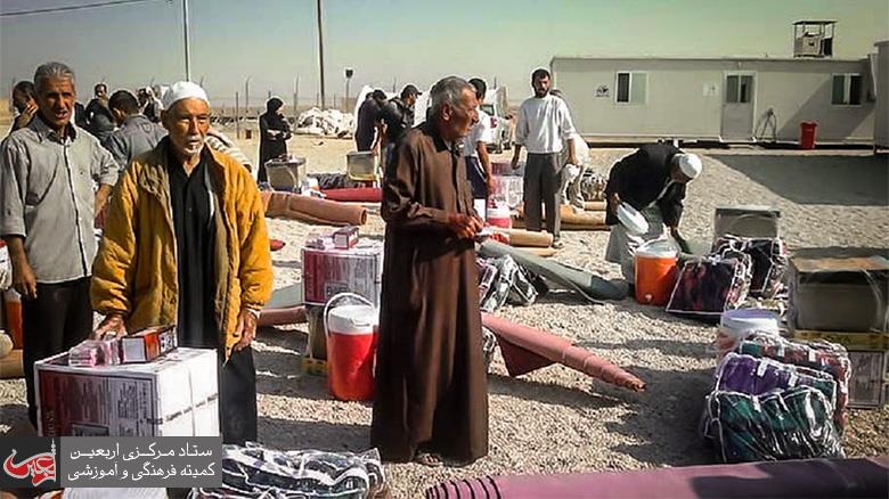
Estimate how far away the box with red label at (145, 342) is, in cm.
340.8
